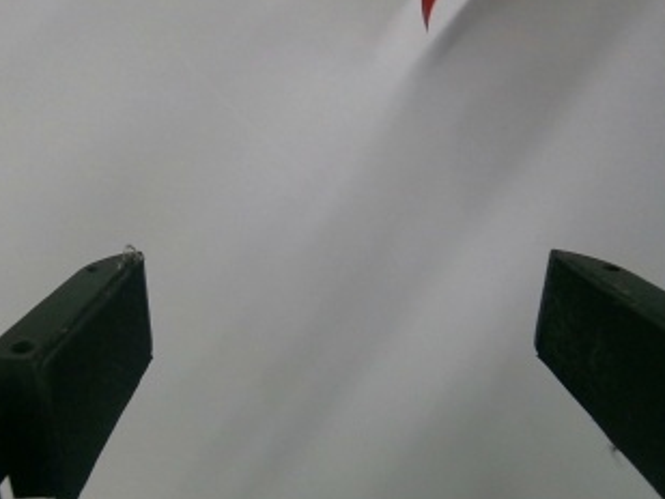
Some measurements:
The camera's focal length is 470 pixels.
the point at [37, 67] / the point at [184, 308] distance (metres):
0.159
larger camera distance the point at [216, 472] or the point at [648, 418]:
point at [216, 472]
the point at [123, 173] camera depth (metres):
0.214
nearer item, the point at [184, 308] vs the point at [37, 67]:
point at [184, 308]
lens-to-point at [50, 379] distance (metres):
0.060
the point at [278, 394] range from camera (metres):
0.183
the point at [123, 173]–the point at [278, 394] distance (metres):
0.126
